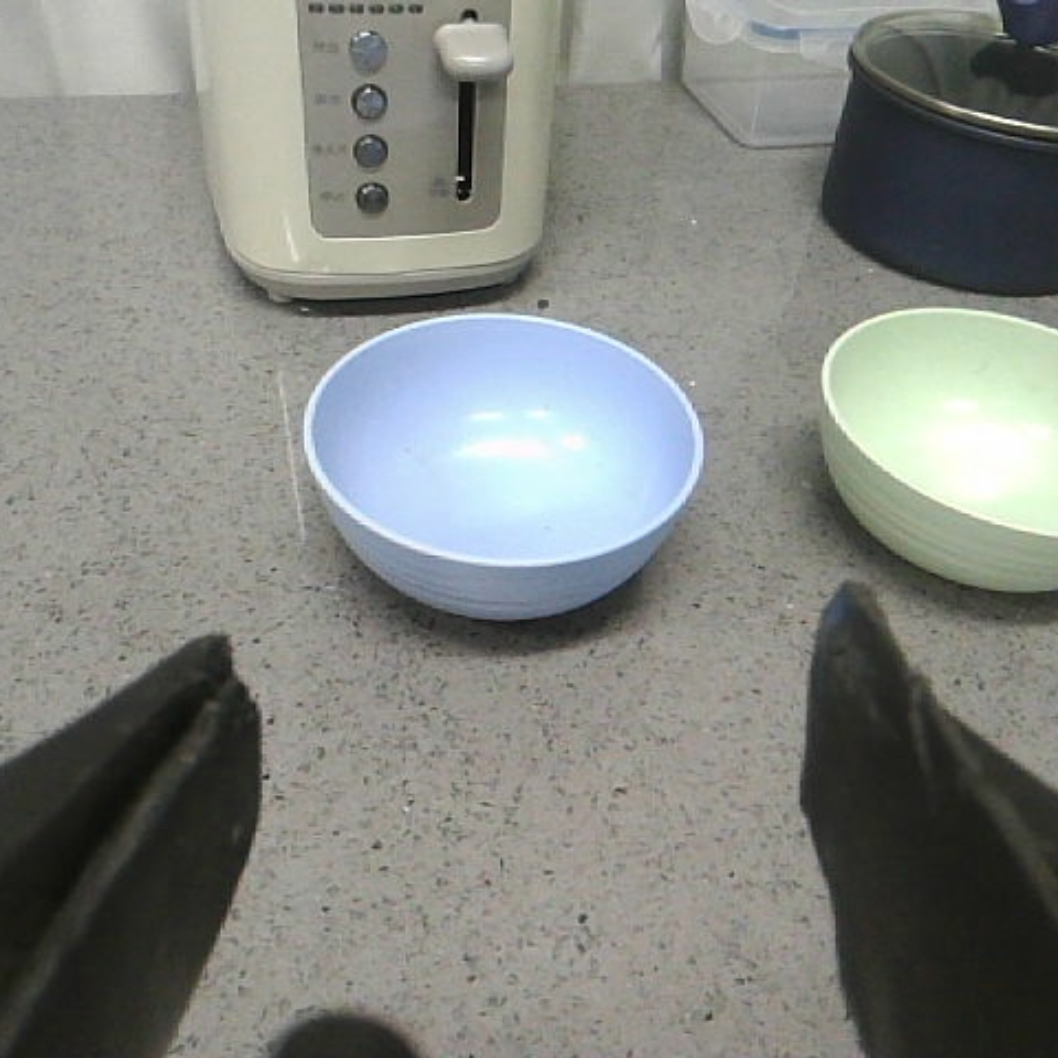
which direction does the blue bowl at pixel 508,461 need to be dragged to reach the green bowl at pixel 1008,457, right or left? right
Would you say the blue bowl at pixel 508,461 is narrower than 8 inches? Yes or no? yes
